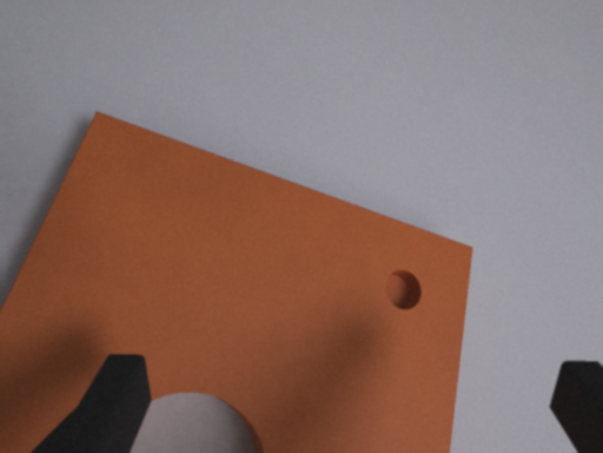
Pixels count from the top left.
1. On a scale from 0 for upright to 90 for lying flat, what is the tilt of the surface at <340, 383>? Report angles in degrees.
90
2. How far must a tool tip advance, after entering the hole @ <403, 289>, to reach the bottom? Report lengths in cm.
0.8
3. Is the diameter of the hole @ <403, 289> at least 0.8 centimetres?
yes
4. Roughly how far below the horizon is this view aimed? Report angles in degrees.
66
